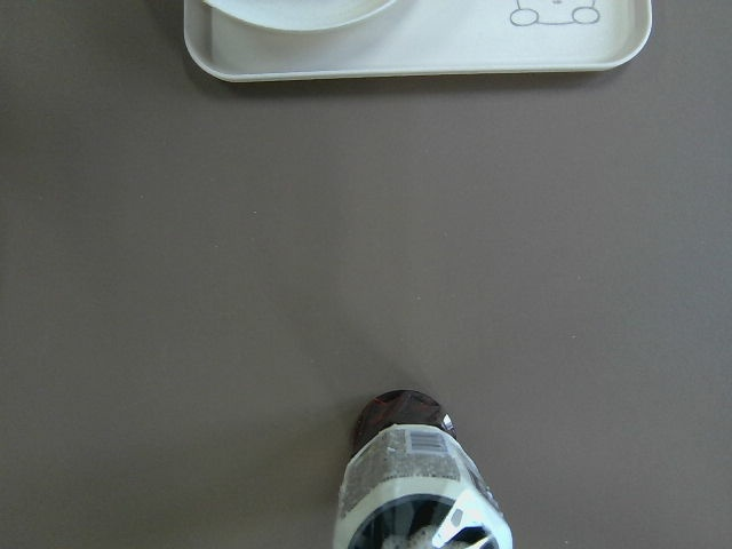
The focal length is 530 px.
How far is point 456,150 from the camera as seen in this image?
35.2cm

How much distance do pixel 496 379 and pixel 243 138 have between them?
0.232 meters

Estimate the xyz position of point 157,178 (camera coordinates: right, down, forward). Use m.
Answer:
(-0.142, -0.063, 0.356)

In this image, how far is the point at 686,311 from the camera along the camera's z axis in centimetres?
34.3

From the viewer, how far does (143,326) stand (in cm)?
35.1

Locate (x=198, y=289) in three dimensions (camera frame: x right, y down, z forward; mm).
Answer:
(-112, 11, 352)

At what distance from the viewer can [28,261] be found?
1.166ft

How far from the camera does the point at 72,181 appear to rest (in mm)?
358

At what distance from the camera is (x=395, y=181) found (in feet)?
1.156

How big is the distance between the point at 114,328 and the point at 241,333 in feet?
0.279

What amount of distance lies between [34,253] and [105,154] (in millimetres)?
82

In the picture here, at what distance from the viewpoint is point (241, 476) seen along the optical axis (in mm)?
345

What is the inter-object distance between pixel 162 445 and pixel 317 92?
10.08 inches

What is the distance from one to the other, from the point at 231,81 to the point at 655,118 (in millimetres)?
284

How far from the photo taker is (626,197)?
0.348 m

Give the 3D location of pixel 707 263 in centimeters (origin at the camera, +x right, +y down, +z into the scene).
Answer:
(22.2, -0.6, 34.5)

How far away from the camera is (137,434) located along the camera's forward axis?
0.348 meters

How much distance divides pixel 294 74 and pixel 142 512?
30.4 cm
